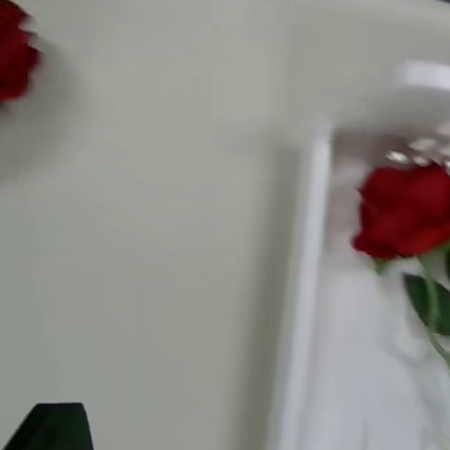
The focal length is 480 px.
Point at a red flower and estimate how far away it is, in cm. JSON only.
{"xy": [393, 212], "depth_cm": 32.0}
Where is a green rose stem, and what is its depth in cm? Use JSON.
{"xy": [433, 304], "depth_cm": 34.3}
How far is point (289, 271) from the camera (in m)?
0.349
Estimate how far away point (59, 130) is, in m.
0.345
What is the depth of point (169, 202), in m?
0.352
